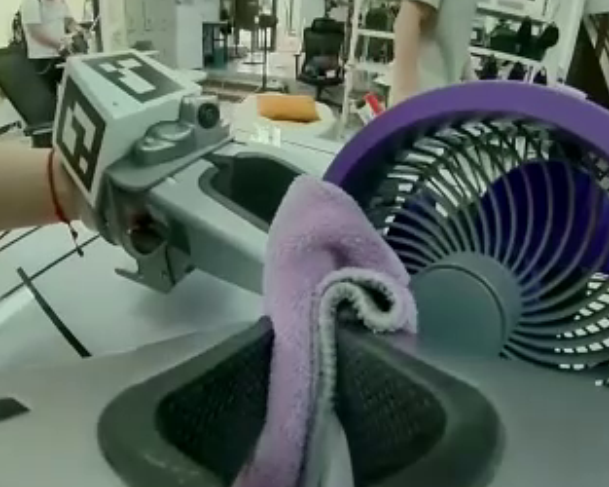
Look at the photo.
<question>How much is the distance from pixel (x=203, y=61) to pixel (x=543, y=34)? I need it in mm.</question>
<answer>4864 millimeters</answer>
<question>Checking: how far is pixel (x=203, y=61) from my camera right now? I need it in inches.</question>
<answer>167 inches</answer>
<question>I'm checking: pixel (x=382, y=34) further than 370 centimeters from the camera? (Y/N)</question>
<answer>N</answer>
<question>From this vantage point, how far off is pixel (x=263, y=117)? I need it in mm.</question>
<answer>2288 millimeters</answer>
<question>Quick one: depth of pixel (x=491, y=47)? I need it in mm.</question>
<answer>2047 millimeters</answer>
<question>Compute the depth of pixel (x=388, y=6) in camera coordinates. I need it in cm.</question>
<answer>231 centimeters</answer>
